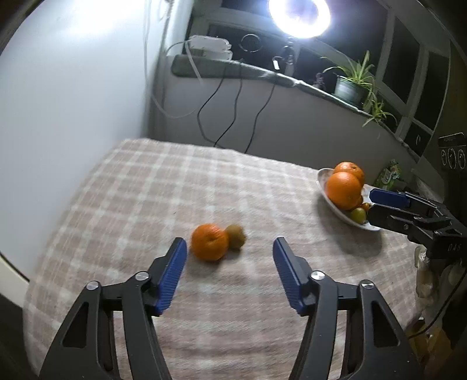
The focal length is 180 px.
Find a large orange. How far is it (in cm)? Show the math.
Position in the image: (210, 240)
Endpoints: (191, 240), (228, 244)
Apparent size = √((228 − 191)² + (244 − 240)²) = 37 px
Physical size ≈ 3.7 cm
Depth = focal length × physical size ÷ apparent size = 180 × 3.7 ÷ 37 = 18.0 cm
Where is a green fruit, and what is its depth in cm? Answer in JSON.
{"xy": [357, 215], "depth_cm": 25.5}
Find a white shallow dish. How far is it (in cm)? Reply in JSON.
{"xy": [325, 173], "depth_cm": 33.6}
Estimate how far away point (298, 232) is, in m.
0.237
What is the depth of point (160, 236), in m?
0.186
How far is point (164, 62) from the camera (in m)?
0.435
